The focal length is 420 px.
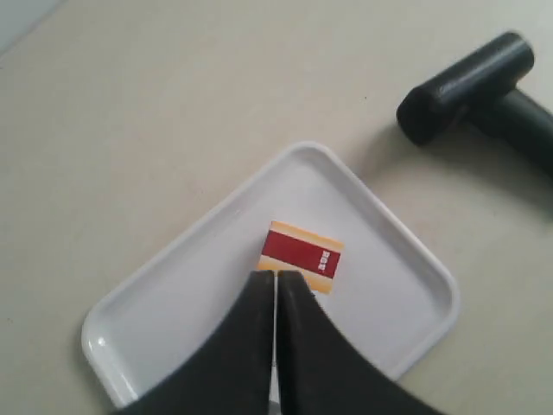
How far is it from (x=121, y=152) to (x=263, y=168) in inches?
5.46

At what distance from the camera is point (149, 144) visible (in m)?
0.403

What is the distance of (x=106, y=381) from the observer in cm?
33.8

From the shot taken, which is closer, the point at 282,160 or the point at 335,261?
the point at 335,261

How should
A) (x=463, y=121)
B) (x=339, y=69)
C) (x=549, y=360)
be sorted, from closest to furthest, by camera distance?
(x=549, y=360)
(x=463, y=121)
(x=339, y=69)

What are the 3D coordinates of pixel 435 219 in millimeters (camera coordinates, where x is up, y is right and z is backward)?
(-26, 134, -356)

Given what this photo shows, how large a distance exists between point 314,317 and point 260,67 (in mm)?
358

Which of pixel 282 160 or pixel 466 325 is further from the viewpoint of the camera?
pixel 282 160

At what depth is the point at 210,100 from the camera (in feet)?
1.346

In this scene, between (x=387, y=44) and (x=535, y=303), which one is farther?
(x=387, y=44)

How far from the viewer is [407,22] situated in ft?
1.357

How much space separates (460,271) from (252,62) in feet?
0.873

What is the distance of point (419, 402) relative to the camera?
0.062m

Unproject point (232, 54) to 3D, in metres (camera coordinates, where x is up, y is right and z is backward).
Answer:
(0.133, -0.043, -0.423)

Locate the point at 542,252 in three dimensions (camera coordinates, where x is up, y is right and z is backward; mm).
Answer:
(-50, 212, -341)

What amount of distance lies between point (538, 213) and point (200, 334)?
0.961 feet

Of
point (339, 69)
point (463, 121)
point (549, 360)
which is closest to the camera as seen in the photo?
point (549, 360)

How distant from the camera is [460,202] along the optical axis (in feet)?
1.176

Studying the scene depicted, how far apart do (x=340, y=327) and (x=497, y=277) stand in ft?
0.427

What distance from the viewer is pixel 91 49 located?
1.444 feet

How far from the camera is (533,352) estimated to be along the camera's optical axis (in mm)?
321

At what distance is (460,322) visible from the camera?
33.2 centimetres
